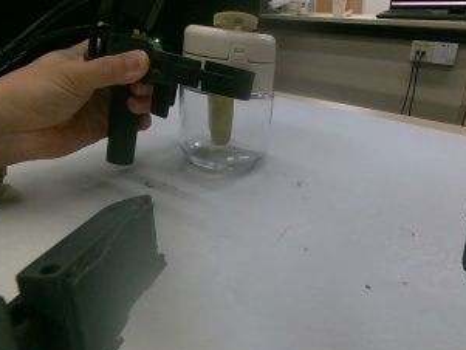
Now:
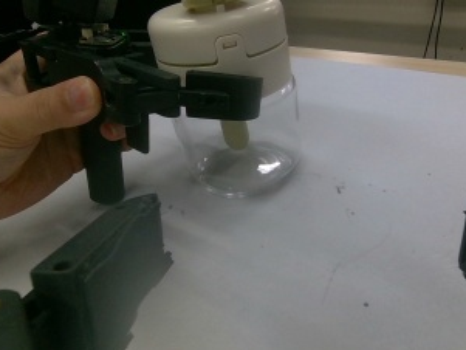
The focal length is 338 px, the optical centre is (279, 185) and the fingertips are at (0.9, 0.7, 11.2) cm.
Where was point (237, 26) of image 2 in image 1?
[246, 40]
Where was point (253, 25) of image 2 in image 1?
[256, 44]
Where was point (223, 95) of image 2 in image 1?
[229, 77]
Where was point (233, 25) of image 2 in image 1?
[243, 39]
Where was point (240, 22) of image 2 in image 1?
[249, 39]
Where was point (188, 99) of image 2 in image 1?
[205, 76]
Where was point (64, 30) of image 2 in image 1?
[121, 27]
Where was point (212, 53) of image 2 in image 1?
[226, 52]
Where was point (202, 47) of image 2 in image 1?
[220, 46]
